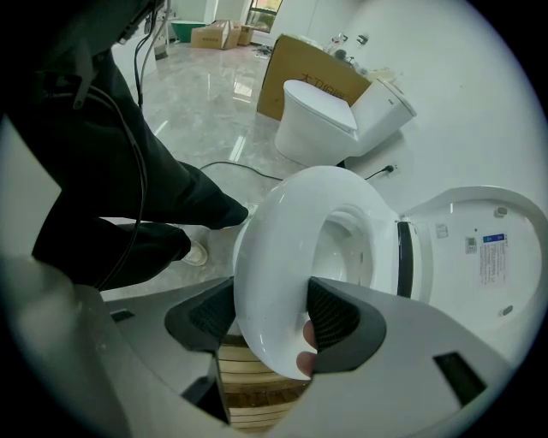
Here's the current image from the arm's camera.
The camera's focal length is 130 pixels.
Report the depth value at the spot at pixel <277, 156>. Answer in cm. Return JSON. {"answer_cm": 85.3}
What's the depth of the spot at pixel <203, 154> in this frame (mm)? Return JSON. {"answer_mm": 673}
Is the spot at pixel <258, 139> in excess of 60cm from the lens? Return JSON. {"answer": true}
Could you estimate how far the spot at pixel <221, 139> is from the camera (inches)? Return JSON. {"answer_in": 29.0}
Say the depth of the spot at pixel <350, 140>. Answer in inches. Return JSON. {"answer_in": 23.3}
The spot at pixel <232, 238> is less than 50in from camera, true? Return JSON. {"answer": true}
